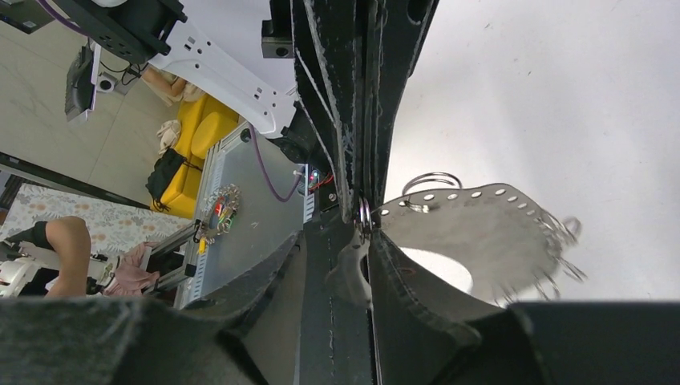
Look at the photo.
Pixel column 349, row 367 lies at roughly 45.5 cm from the camera.
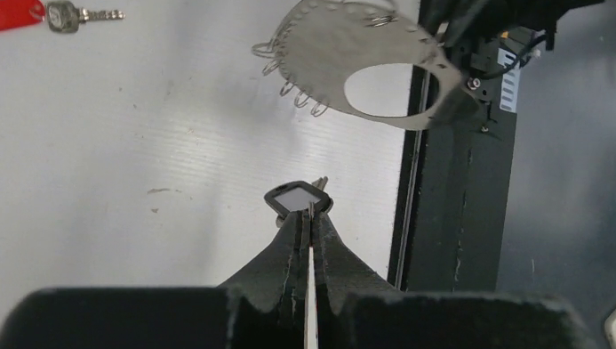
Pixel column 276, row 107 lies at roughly 35.7 cm from the camera.
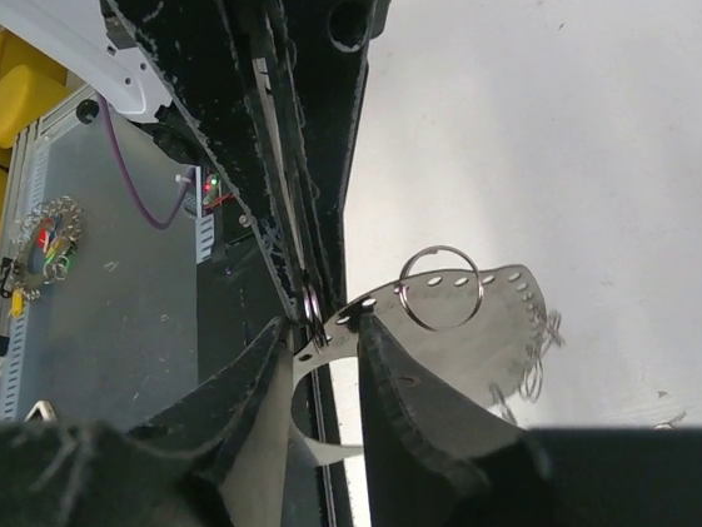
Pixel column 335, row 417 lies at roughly 44.9 cm from the camera.
